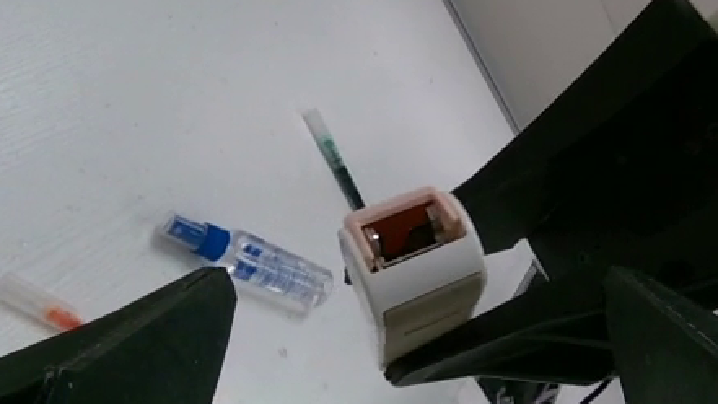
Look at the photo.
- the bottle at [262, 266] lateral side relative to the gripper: left
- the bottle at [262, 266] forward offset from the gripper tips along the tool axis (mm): 182
